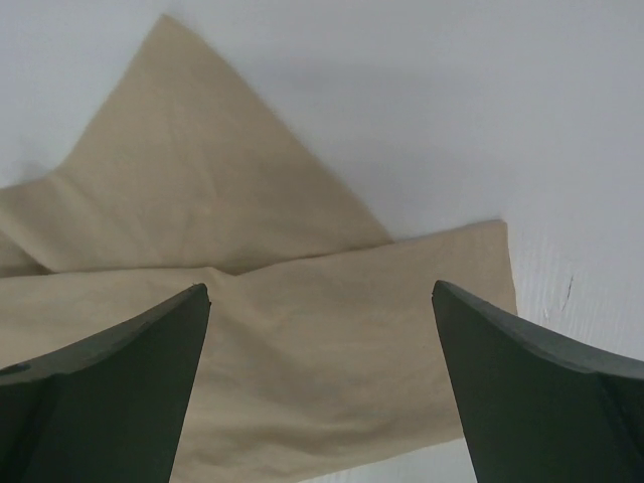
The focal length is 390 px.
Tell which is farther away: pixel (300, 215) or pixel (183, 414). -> Probably pixel (300, 215).
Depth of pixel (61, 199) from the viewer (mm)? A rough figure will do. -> The camera is 261 millimeters from pixel (61, 199).
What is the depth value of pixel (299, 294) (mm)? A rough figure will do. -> Maybe 256 millimeters.
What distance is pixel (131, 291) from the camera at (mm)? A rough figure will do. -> Looks like 263 millimeters.
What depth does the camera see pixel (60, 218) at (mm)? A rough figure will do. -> Around 263 millimeters.
